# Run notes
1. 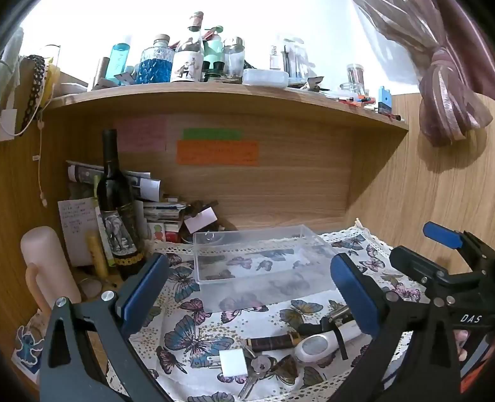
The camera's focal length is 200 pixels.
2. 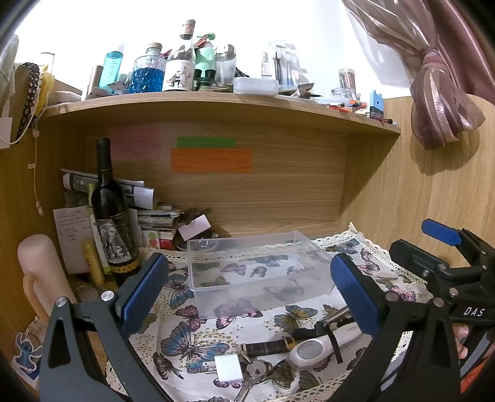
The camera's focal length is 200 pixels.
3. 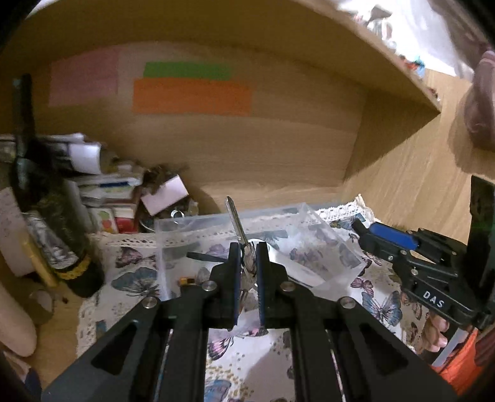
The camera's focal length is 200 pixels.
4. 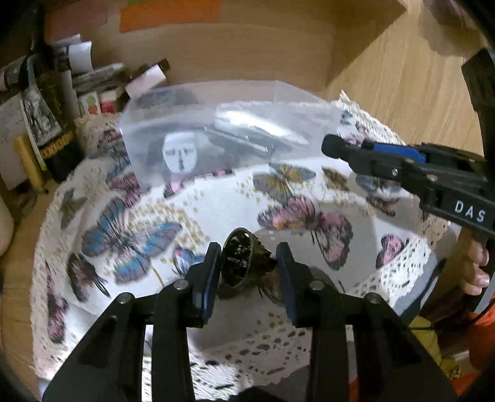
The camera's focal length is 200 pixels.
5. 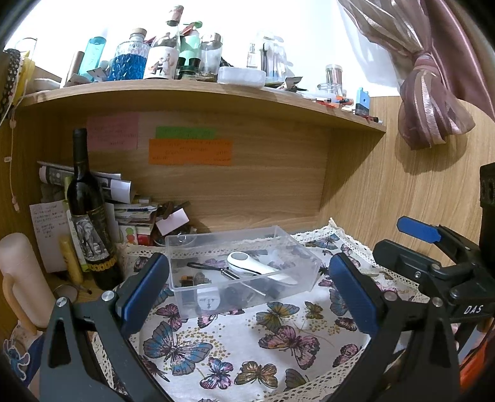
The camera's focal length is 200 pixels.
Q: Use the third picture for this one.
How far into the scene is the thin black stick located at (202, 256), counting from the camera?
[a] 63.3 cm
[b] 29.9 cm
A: b
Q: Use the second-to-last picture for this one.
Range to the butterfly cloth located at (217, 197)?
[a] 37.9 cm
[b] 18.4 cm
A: b
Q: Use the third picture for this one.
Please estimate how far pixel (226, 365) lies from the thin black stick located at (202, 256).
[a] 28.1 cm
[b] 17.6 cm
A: b
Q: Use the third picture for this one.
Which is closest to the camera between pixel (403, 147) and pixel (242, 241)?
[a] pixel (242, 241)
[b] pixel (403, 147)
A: a
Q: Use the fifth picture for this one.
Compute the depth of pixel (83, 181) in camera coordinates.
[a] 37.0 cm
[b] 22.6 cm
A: b
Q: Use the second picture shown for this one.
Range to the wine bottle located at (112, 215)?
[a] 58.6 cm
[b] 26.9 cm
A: b
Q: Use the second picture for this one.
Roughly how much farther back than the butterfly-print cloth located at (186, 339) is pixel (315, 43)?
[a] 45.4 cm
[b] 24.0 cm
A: b
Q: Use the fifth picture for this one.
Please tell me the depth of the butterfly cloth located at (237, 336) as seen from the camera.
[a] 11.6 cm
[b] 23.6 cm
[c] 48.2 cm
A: b
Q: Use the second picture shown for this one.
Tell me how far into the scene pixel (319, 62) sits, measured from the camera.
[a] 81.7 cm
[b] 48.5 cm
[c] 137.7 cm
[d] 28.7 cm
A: b
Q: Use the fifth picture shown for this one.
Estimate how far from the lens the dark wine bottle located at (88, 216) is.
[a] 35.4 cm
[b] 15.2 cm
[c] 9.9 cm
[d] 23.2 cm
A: d
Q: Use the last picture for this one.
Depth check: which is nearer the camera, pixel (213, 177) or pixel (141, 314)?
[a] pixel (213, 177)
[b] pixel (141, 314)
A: b
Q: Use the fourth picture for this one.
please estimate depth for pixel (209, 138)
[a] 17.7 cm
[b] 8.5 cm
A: a
